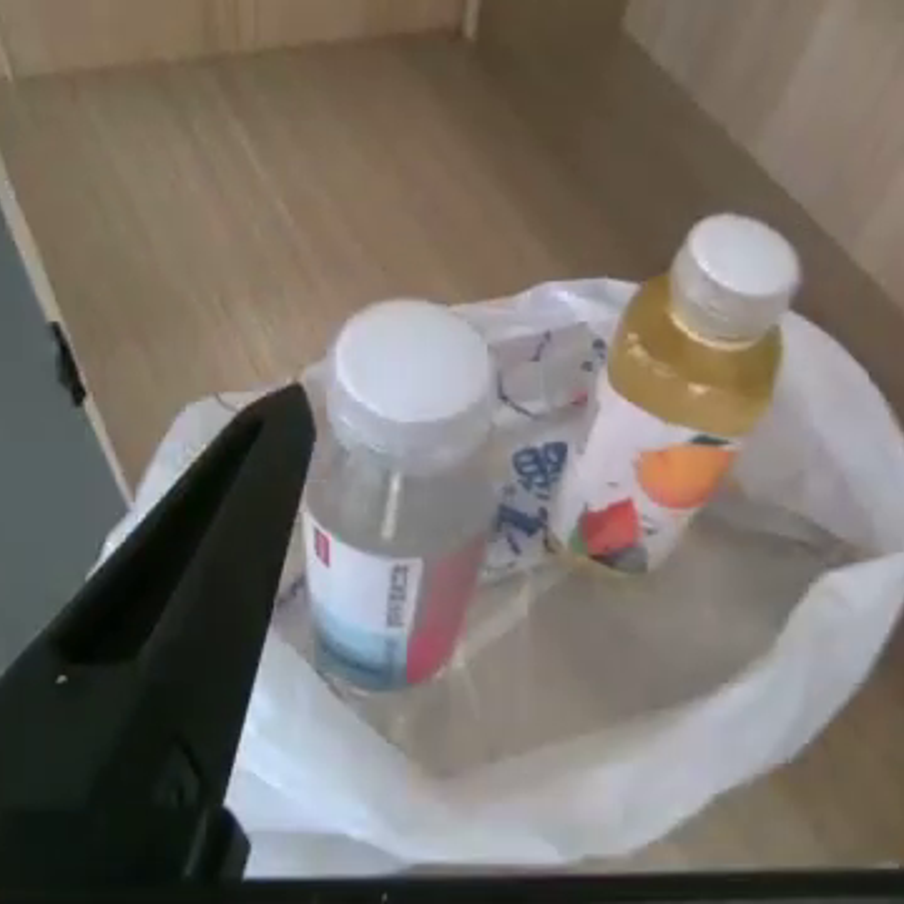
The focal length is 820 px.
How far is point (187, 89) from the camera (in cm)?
53.5
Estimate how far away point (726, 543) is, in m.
0.398
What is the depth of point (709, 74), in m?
0.605
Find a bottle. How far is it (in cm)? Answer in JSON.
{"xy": [694, 355], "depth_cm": 27.4}
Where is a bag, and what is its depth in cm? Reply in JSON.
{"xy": [631, 691], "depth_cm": 35.0}
